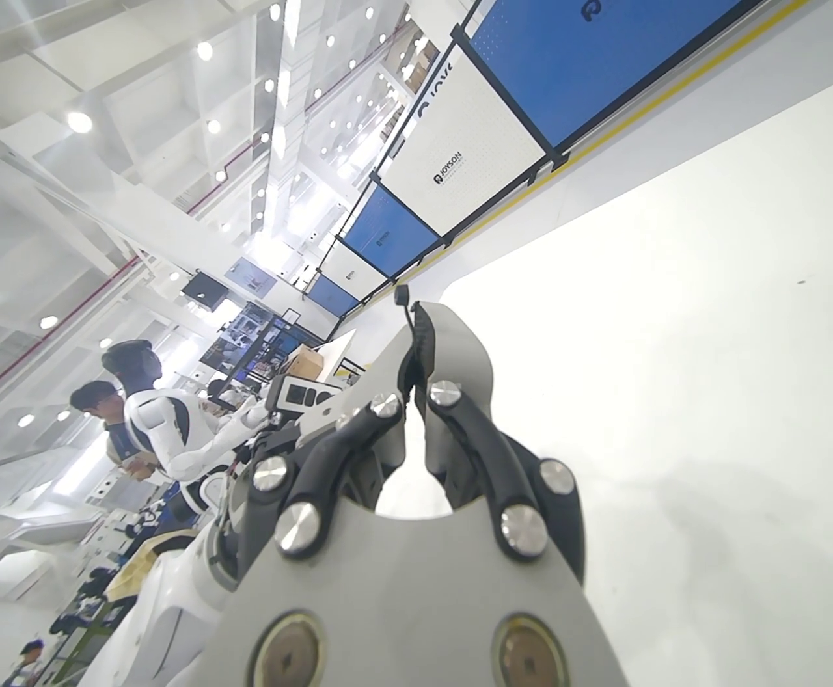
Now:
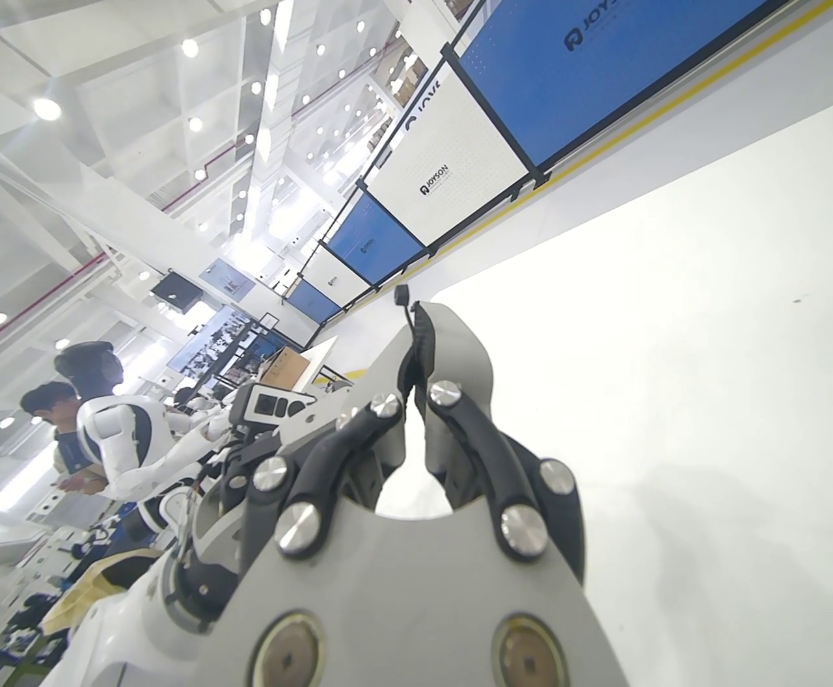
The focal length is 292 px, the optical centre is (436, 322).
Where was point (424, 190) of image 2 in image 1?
[438, 179]
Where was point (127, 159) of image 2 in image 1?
[153, 164]
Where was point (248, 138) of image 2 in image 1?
[264, 136]
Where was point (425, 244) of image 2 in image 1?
[441, 234]
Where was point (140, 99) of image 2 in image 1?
[161, 105]
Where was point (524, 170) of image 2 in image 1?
[541, 152]
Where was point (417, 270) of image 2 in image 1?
[433, 260]
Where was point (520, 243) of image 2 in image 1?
[537, 230]
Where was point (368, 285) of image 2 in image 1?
[385, 277]
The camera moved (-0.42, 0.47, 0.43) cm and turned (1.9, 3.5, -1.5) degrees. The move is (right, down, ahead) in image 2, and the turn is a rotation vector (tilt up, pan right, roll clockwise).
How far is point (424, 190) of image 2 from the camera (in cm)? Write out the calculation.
Match in image 1: (438, 179)
Lens distortion: small
Corrected for the turn = (438, 179) rotated by (-1.9, -3.5, 1.5) degrees = (424, 191)
Shift in y = 191 - 190 = 1 px, too small to triangulate
Estimated depth ~ 278.2 cm
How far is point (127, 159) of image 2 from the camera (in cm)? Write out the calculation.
Match in image 1: (153, 164)
Lens distortion: small
Corrected for the turn = (153, 164) rotated by (-1.9, -3.5, 1.5) degrees = (126, 159)
Shift in x = 126 - 127 = -1 px, too small to triangulate
Estimated depth ~ 345.0 cm
